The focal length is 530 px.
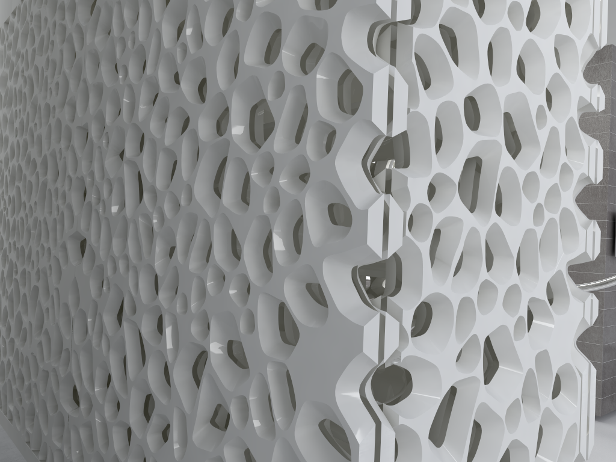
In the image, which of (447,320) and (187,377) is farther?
(187,377)

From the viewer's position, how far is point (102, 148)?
97.5 inches

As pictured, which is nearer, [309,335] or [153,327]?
[309,335]

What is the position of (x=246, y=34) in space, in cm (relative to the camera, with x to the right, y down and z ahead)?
(-18, -58, 158)

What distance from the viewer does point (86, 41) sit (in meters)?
2.72

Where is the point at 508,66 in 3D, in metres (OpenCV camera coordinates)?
(0.58, -0.48, 1.56)

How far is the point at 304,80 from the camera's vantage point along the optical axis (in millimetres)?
1365

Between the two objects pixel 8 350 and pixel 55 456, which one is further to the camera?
pixel 8 350

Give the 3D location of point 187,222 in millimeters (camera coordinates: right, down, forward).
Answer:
(-419, -30, 1852)

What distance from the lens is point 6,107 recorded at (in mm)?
4166

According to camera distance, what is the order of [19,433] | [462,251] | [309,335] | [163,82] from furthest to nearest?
[19,433] > [163,82] > [462,251] > [309,335]

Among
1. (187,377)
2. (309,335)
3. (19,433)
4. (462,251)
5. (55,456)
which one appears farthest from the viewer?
(19,433)

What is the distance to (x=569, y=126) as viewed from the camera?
185 cm

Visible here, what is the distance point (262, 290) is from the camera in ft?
4.81

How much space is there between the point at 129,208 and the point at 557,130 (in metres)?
1.66

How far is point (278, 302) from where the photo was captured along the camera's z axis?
149cm

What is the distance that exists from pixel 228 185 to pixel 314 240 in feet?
1.48

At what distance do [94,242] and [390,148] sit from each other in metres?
1.45

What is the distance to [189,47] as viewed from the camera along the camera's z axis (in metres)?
1.85

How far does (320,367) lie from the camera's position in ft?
4.18

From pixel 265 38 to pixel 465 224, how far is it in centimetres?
79

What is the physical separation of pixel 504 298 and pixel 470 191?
0.35 metres

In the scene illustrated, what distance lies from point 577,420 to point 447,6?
1474 millimetres
